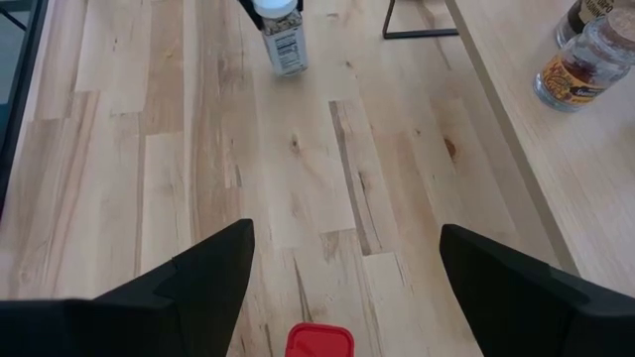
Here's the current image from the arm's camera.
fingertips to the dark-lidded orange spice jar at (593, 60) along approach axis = 12.1 centimeters
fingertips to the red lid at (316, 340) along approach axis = 7.6 centimeters
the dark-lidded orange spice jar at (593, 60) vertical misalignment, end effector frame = up 5.6 centimeters
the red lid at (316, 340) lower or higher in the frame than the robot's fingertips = lower
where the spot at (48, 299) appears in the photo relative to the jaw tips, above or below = below
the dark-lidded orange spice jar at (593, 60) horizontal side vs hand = right
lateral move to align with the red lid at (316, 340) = left 1.3 centimeters
